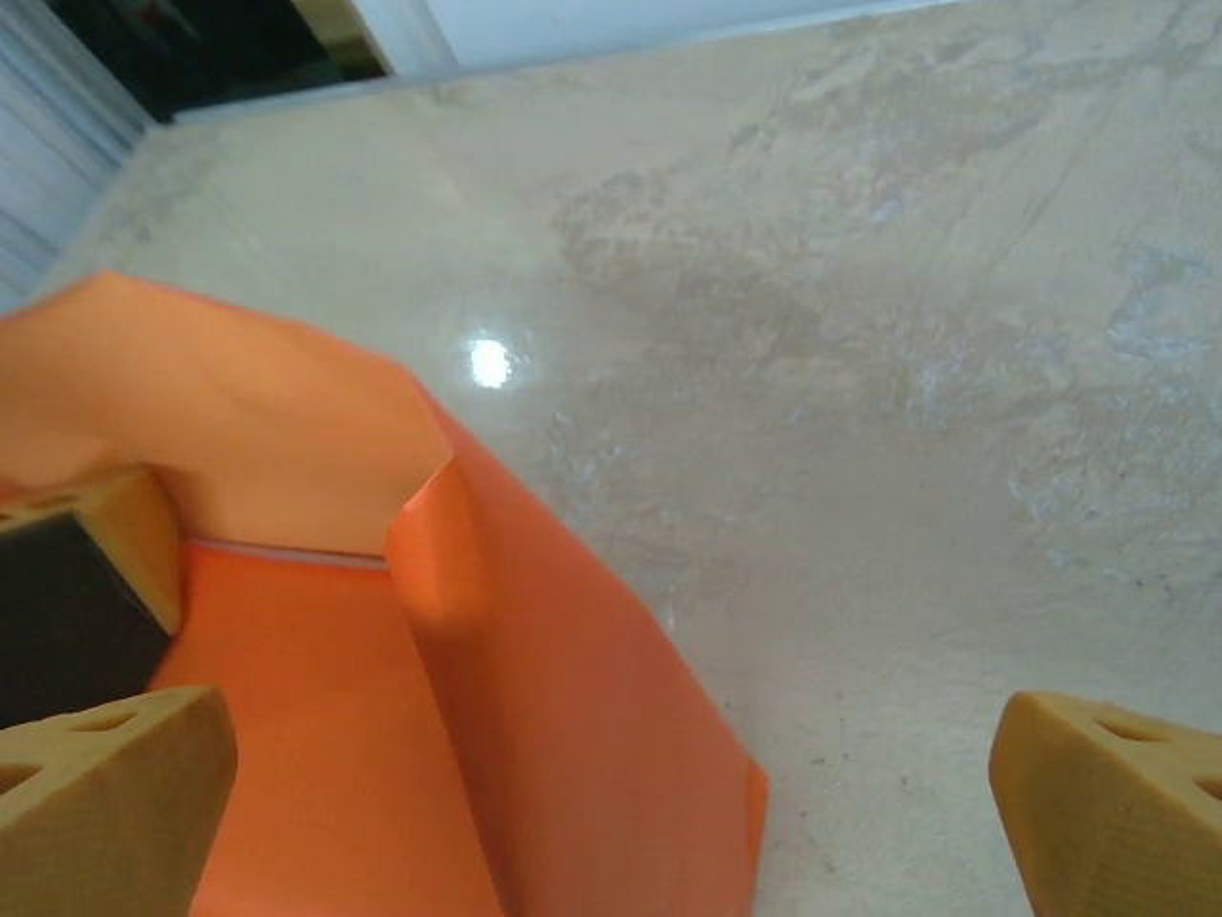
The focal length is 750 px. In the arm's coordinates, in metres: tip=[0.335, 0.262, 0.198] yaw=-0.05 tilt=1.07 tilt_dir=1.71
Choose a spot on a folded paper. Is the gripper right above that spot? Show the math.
Folded paper: at (478, 746)
Going straight down, the gripper lands at: (796, 851)
Error right in the image: about -0.015 m
Error up in the image: about -0.004 m
Image right, in the arm's axes = (cos(yaw), sin(yaw)) = (cos(-0.05), sin(-0.05)) = (0.999, -0.050)
Image up, in the arm's axes = (-sin(yaw), cos(yaw)) = (0.050, 0.999)
Move = error right * image right + error up * image up = -0.015 * (0.999, -0.050) + (-0.004) * (0.050, 0.999) = (-0.015, -0.003) m
New position = tip + move = (0.335, 0.262) + (-0.015, -0.003) = (0.320, 0.259) m
Distance to move = sqrt((-0.015)^2 + (-0.003)^2) = 0.015 m
Lined up (within 0.02 m)? 0.015 < 0.02, so yes
